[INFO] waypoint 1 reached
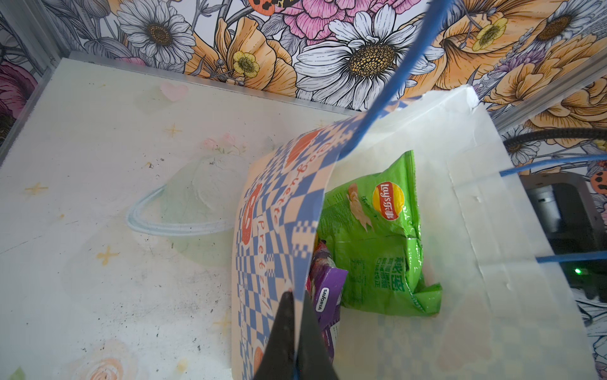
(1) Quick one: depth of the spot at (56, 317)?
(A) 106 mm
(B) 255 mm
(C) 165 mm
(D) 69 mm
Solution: B
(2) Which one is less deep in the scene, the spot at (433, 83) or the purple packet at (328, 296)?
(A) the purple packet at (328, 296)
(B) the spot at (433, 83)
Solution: A
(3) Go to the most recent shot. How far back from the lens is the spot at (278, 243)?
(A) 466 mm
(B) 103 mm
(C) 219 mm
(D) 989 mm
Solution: B
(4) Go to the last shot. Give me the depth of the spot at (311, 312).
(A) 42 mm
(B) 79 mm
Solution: B
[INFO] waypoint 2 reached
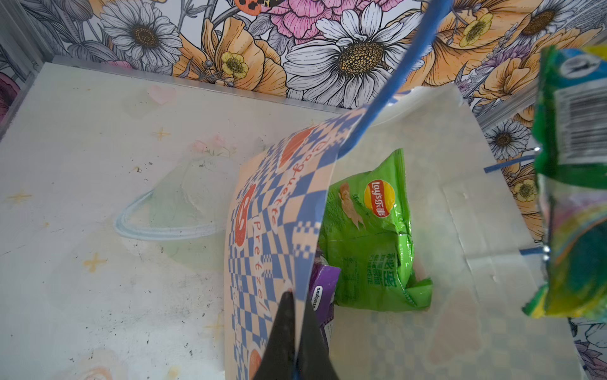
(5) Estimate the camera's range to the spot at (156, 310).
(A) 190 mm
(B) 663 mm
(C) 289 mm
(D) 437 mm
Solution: C
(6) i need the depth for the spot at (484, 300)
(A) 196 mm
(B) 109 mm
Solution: A
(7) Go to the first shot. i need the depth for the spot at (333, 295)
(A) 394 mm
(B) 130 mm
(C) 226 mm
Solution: C
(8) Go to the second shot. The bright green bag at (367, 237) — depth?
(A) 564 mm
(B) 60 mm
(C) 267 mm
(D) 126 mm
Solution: C
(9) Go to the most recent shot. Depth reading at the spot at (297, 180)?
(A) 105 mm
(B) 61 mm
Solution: A
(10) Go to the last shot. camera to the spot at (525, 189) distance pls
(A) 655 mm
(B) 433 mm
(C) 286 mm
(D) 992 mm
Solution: A
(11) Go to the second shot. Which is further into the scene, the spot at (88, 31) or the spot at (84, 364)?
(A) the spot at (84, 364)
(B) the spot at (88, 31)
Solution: B
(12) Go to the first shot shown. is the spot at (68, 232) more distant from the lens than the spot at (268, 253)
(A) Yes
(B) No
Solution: A
